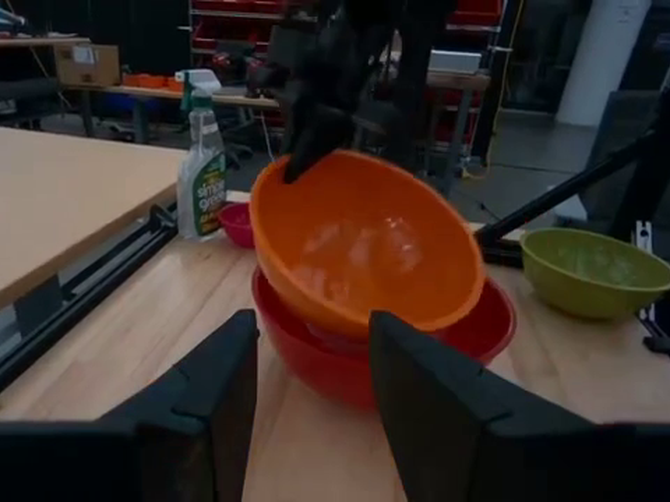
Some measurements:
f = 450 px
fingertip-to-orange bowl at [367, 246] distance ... 367 mm
